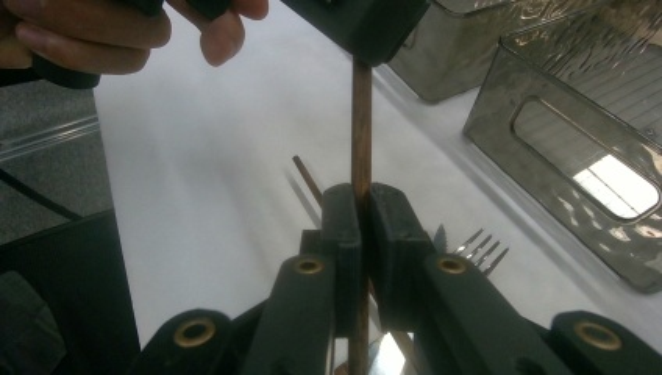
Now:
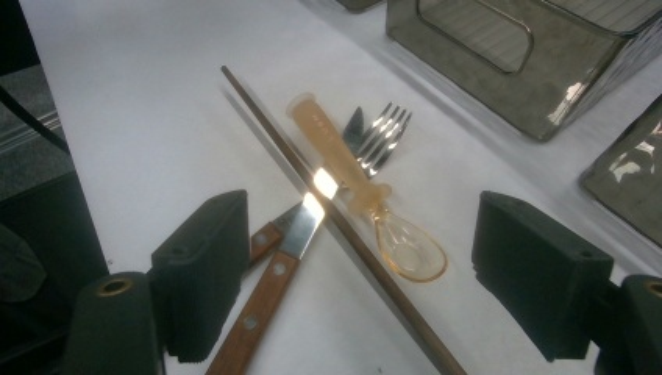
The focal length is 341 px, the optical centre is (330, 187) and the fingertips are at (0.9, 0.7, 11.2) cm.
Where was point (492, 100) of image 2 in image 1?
[584, 232]
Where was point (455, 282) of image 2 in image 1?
out of view
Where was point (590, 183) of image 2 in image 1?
out of view
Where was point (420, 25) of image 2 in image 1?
[511, 140]
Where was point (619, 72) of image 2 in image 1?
out of view
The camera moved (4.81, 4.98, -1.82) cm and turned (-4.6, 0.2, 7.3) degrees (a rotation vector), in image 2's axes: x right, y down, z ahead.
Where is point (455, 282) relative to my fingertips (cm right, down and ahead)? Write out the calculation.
Match in image 1: out of view, so can't triangulate
Depth ~ 17.0 cm
Right of the camera = (x - centre x) * depth / focal length = (455 - 330) * 17.0 / 341 = 6.2 cm
Down from the camera = (y - centre y) * depth / focal length = (282 - 187) * 17.0 / 341 = 4.7 cm
From the fingertips = (right, down, depth) - fingertips = (6.2, 4.7, 17.0) - (0.9, 0.7, 11.2) = (5.3, 4.0, 5.8) cm
Is that point where the fingertips would close? no
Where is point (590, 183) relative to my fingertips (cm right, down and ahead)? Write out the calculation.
Match in image 1: out of view, so can't triangulate
Depth ~ 18.6 cm
Right of the camera ~ 14.4 cm
Down from the camera ~ -0.2 cm
From the fingertips = (right, down, depth) - fingertips = (14.4, -0.2, 18.6) - (0.9, 0.7, 11.2) = (13.5, -0.9, 7.4) cm
Is that point where the fingertips would close? no
